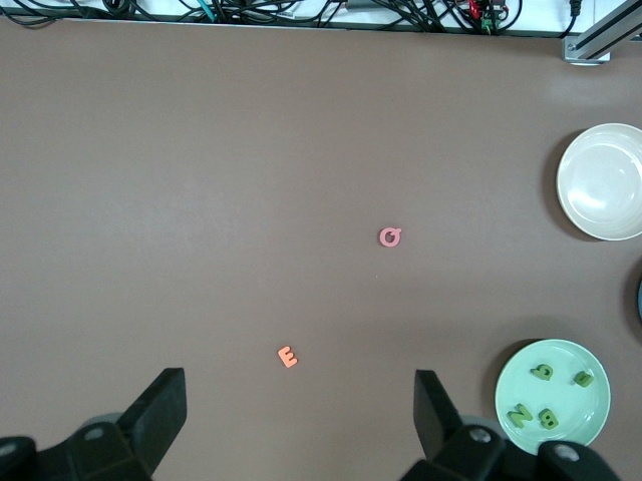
### Depth to the surface at <118, 367>, please. Use a full sentence.
The camera's distance to the surface at <118, 367> comes out to 632 mm.

### Estimate depth: the surface at <369, 161>. Answer in a sentence.
By my estimate, the surface at <369, 161> is 656 mm from the camera.

### Determine the distance from the surface at <21, 276> to the surface at <354, 143>. Answer in a sentence.
Measured point to point, the surface at <21, 276> and the surface at <354, 143> are 586 mm apart.

### How far from the camera would you say the surface at <21, 276> is? Answer in a sentence.
The distance between the lens and the surface at <21, 276> is 625 mm.

### I'd like to know the distance between the surface at <369, 161> and the surface at <118, 367>. Answer in a sentence.
The segment joining the surface at <369, 161> and the surface at <118, 367> has a length of 536 mm.

### Tell me the distance from the viewpoint to the surface at <354, 143>. Answer in a sentence.
By my estimate, the surface at <354, 143> is 655 mm from the camera.

### Work out how far the surface at <417, 53> is from the camera's viewpoint. Answer in a sentence.
The camera is separated from the surface at <417, 53> by 662 mm.

